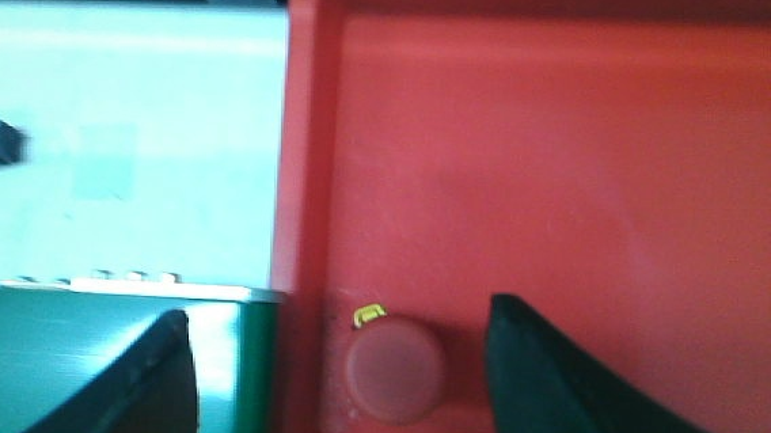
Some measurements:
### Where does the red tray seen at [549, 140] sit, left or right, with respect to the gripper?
right

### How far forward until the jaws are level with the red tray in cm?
21.9cm

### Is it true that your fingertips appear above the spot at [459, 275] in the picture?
no

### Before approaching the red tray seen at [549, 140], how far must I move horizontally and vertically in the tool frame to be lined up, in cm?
right by 10.3cm, down by 3.1cm

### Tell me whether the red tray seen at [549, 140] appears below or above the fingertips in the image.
above

